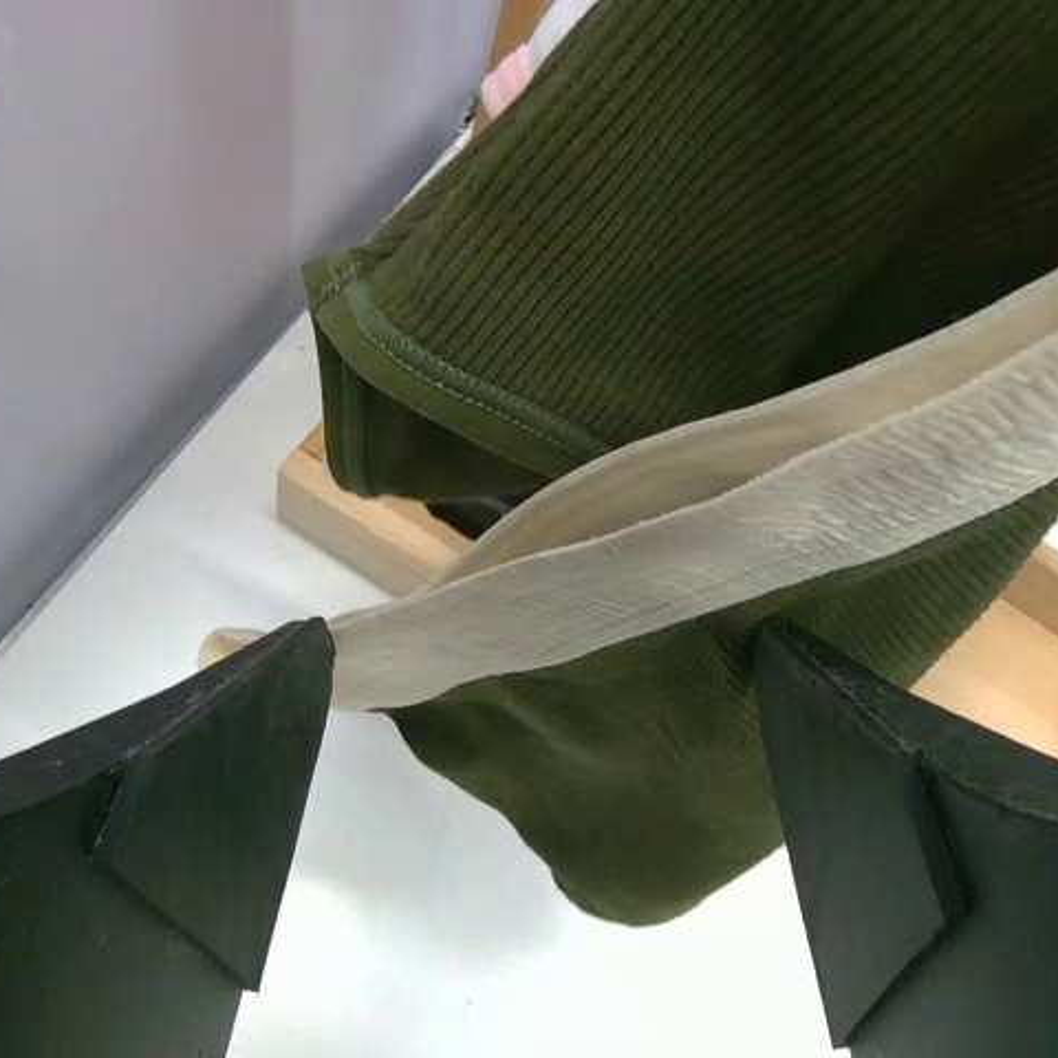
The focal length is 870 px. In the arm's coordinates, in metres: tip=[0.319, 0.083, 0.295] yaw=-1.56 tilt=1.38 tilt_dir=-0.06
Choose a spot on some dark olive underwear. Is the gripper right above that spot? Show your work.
Dark olive underwear: pixel (746, 331)
Spot straight below the gripper: (541, 635)
Gap right in the picture ≈ 0.015 m
Gap up in the picture ≈ 0.029 m
Picture right, in the arm's axes = (cos(yaw), sin(yaw)) = (cos(-1.56), sin(-1.56)) = (0.011, -1.000)
Picture up, in the arm's axes = (-sin(yaw), cos(yaw)) = (1.000, 0.011)
Move = gap right × picture right + gap up × picture up = 0.015 × (0.011, -1.000) + 0.029 × (1.000, 0.011) = (0.029, -0.015) m
Goal = tip + move = (0.319, 0.083) + (0.029, -0.015) = (0.348, 0.068) m
Length of the move = √(0.029² + (-0.015)²) = 0.033 m
Lined up (within 0.02 m)? 0.033 ≥ 0.02, so no
